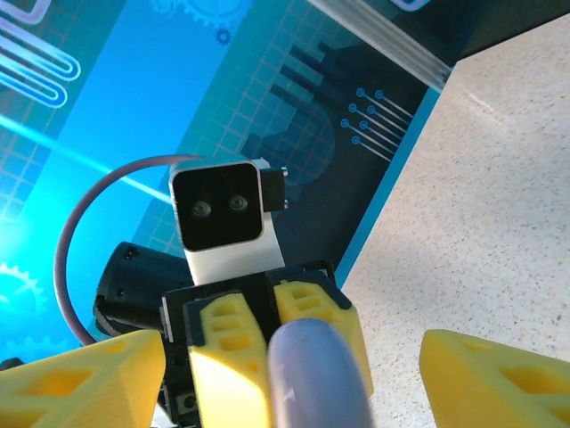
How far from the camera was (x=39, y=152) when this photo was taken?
2.020 ft

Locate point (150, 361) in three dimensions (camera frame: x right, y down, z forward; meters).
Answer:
(-0.034, 0.036, 0.086)

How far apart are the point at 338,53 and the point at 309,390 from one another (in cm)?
75.1

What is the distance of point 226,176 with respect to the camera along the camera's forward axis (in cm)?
16.4

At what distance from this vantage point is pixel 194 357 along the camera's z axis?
0.388 ft

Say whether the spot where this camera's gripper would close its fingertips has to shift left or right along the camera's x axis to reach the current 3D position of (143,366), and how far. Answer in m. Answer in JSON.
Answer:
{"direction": "left", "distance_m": 0.035}

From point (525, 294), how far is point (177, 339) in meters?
0.358

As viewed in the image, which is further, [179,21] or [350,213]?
[350,213]

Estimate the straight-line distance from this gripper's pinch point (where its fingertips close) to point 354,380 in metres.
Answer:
0.018

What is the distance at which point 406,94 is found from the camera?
0.768 metres

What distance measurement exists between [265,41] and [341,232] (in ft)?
1.389

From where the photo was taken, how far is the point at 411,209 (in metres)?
0.609

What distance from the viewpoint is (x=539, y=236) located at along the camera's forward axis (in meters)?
0.375

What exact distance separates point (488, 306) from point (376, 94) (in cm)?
51.6

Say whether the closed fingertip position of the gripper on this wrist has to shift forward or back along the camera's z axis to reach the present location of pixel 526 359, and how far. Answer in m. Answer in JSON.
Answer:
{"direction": "back", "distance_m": 0.022}

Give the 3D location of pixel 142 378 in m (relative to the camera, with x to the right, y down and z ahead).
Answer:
(-0.034, 0.038, 0.082)

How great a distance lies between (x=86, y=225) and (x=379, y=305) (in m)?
0.547

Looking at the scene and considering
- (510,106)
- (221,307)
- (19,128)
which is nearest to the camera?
(221,307)

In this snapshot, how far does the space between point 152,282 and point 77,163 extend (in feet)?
1.678

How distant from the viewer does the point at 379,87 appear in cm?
75.1

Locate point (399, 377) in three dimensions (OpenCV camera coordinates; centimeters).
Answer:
(15.0, 21.2, 45.8)

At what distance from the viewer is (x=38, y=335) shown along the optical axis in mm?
651

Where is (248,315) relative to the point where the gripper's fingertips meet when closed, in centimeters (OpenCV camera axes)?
(-1.6, 0.4, 4.5)

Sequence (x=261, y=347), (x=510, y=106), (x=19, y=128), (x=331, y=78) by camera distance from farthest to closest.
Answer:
1. (x=331, y=78)
2. (x=19, y=128)
3. (x=510, y=106)
4. (x=261, y=347)

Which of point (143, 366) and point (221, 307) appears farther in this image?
point (221, 307)

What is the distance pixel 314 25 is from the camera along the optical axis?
70.2cm
